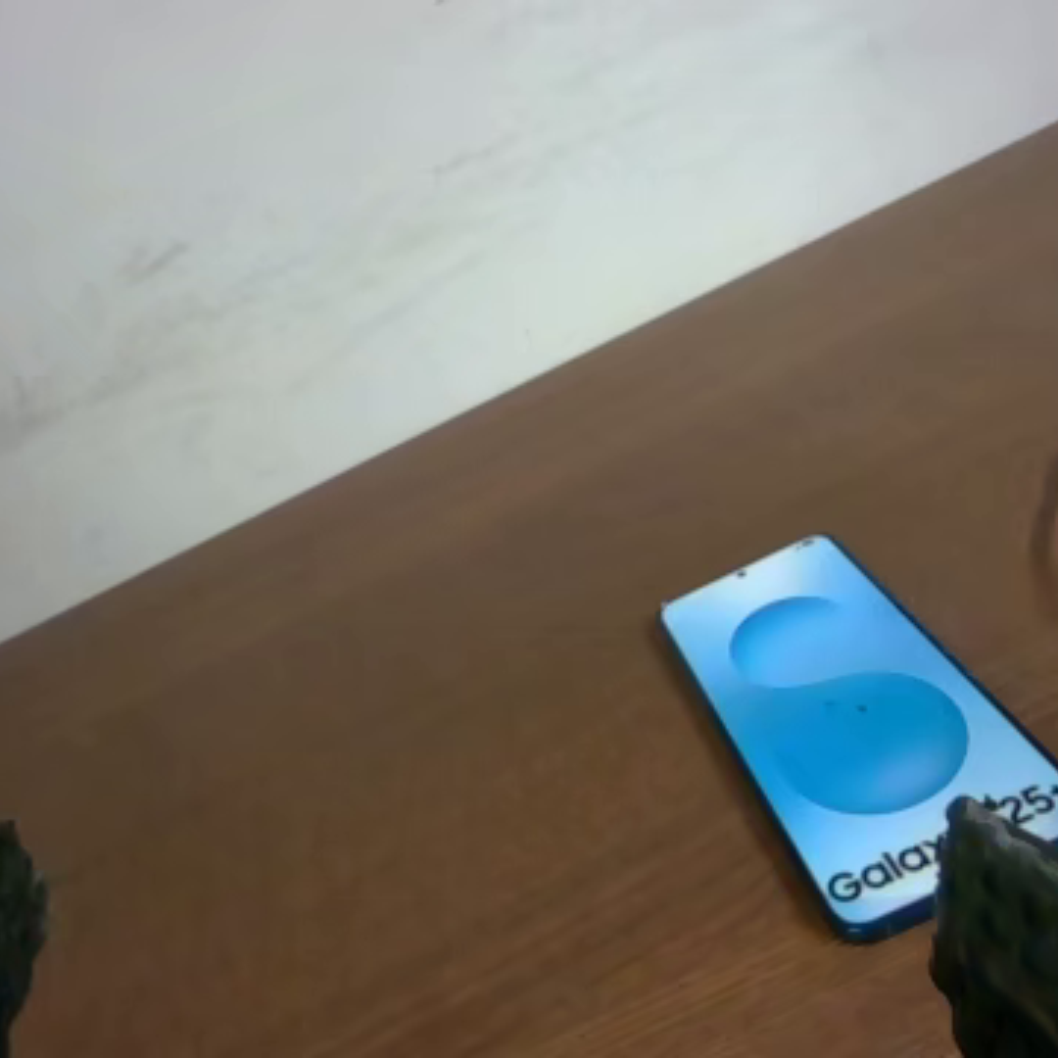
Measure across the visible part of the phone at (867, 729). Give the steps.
Real size ≈ 7.4 cm
Endpoints: (762, 789), (967, 674)
Size in pixels = √((967 − 762)² + (789 − 674)²) = 235 px
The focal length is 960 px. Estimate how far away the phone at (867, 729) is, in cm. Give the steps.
Depth = focal length × real size / size in pixels = 960 × 7.4 / 235 = 30.2 cm
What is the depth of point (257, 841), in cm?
37.8
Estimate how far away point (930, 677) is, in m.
0.301
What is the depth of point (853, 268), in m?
0.584
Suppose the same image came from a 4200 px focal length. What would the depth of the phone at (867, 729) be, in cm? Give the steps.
Depth = focal length × real size / size in pixels = 4200 × 7.4 / 235 = 132.3 cm
